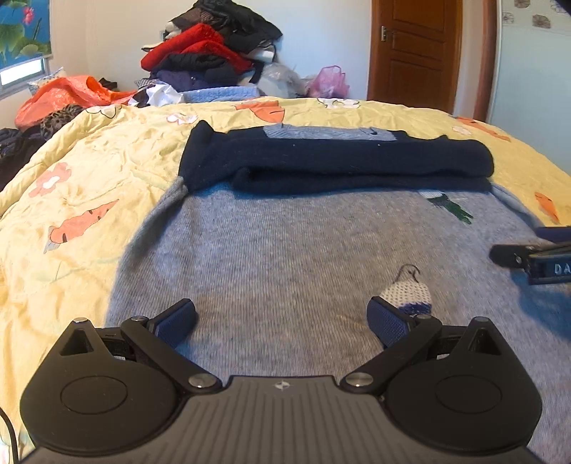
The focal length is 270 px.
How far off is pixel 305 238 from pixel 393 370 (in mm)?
131

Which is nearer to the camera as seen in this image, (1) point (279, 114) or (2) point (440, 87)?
(1) point (279, 114)

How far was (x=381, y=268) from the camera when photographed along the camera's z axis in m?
0.16

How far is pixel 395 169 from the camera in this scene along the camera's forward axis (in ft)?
0.84

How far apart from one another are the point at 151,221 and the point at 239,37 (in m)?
1.74

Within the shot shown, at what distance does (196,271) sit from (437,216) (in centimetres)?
20.2

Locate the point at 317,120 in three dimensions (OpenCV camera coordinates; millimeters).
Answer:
(61, -197, 418)

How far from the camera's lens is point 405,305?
5.49 inches

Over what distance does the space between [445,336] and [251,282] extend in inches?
4.30

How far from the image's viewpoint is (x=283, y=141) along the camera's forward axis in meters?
0.28

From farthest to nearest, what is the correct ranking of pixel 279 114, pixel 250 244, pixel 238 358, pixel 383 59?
pixel 383 59, pixel 279 114, pixel 250 244, pixel 238 358

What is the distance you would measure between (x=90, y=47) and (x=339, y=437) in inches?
119.71

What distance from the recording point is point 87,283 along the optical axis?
15.1 centimetres

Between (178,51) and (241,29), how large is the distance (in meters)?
0.49

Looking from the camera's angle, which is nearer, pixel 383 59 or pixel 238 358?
pixel 238 358

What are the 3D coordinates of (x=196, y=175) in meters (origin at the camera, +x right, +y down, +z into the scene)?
(-0.078, -0.057, 0.234)

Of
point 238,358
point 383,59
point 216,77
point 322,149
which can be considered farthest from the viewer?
point 383,59

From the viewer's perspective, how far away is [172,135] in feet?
1.21

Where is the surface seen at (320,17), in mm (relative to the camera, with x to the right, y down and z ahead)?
(312, -1744, 1562)

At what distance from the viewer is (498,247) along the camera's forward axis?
16.5 cm

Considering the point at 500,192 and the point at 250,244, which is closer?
the point at 250,244

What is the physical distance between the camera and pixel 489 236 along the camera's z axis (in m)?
0.18

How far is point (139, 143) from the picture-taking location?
1.139ft
